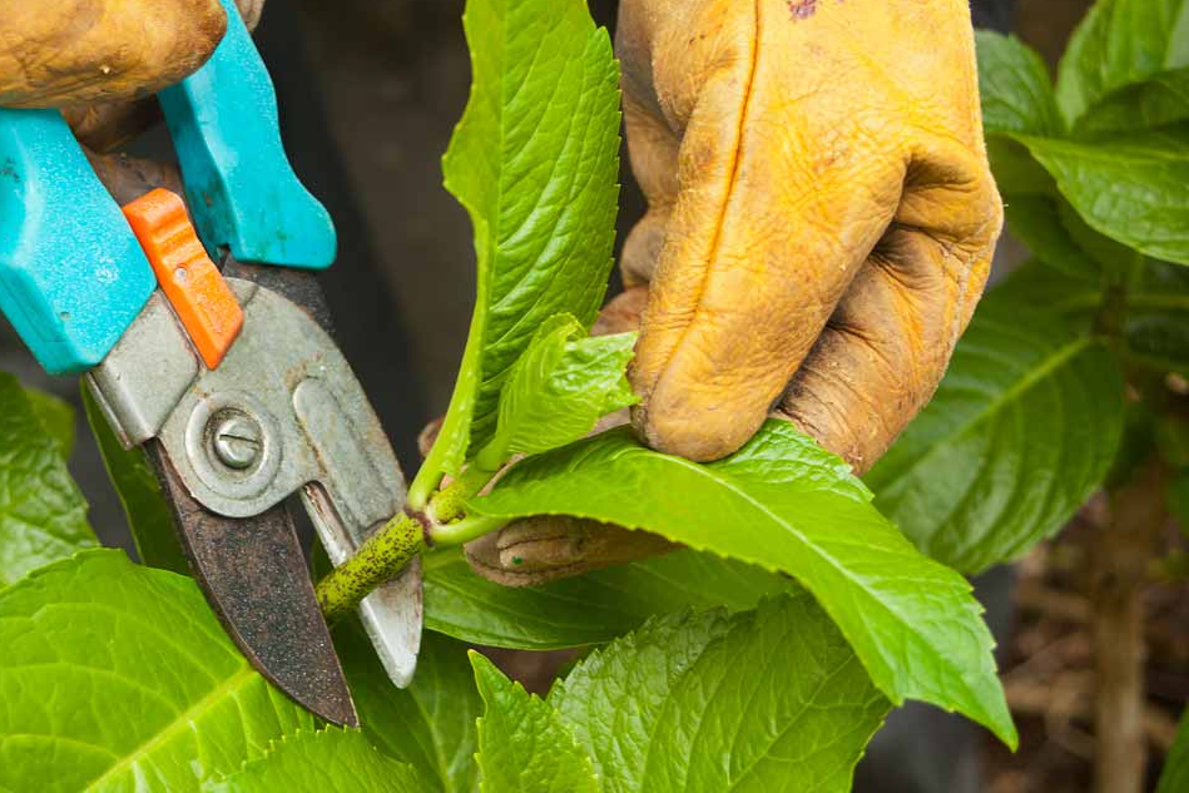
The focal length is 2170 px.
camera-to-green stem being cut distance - 0.53 meters
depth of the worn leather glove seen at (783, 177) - 0.53 meters
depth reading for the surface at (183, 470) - 0.53 meters
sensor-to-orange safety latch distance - 0.53 meters
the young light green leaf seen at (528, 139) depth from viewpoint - 0.49 meters
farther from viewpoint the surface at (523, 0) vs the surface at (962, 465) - the surface at (962, 465)
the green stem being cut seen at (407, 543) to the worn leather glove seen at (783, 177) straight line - 0.13 meters
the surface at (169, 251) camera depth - 0.53 meters
